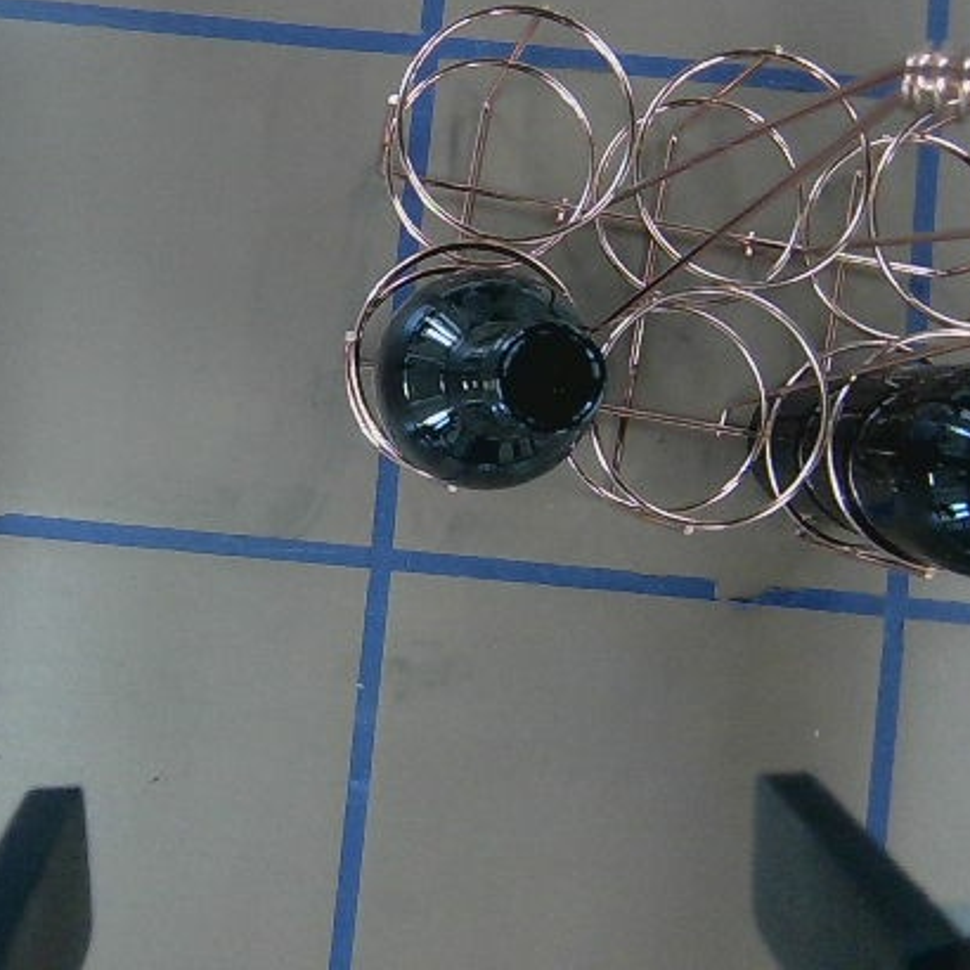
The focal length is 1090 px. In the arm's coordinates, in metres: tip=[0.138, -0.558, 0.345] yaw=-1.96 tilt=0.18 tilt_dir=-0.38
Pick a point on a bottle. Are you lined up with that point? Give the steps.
Bottle: at (493, 367)
Going straight down, the gripper lands at: (364, 593)
Offset right in the picture: about 0.025 m
Offset up in the picture: about 0.074 m
Picture right, in the arm's axes = (cos(yaw), sin(yaw)) = (cos(-1.96), sin(-1.96)) = (-0.379, -0.925)
Picture up, in the arm's axes = (-sin(yaw), cos(yaw)) = (0.925, -0.379)
Move = offset right * picture right + offset up * picture up = 0.025 * (-0.379, -0.925) + 0.074 * (0.925, -0.379) = (0.059, -0.051) m
New position = tip + move = (0.138, -0.558) + (0.059, -0.051) = (0.197, -0.609) m
Length of the move = sqrt(0.059^2 + (-0.051)^2) = 0.078 m
Lined up (within 0.02 m)? 0.078 >= 0.02, so no
